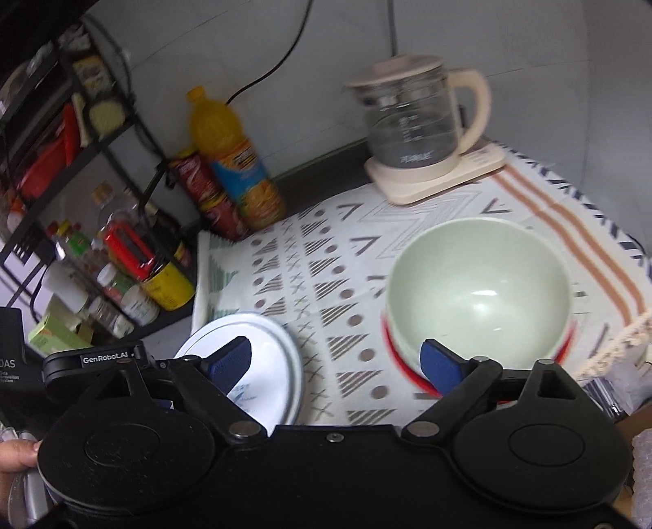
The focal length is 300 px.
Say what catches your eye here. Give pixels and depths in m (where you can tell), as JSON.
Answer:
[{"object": "pale green bowl", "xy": [479, 285], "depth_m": 0.277}, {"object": "black rack", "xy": [67, 175]}, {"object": "glass kettle", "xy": [416, 122]}, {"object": "cloth", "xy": [334, 261], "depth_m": 0.437}, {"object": "orange drink bottle", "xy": [232, 159], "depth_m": 0.448}, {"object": "white plates", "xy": [261, 366], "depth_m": 0.331}]

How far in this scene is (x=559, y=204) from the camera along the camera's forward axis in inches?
13.73

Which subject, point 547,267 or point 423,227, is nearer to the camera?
point 547,267

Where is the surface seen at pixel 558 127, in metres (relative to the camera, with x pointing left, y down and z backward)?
(-0.674, -0.425, -0.645)

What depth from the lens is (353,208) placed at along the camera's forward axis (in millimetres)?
494

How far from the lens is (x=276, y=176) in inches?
23.11

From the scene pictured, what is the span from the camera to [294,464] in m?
0.047

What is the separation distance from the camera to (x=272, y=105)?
492 millimetres

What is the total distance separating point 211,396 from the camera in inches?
2.66

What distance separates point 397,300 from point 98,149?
0.414m

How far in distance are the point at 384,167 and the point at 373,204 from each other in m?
0.064

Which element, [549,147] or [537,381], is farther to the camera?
[549,147]

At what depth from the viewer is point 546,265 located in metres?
0.213

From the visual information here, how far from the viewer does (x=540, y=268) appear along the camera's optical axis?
0.720 ft

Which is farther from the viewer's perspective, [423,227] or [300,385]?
[423,227]

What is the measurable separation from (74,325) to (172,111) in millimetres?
483

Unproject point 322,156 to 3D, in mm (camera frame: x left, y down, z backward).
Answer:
(22, -226, -582)

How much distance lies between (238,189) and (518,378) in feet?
1.627
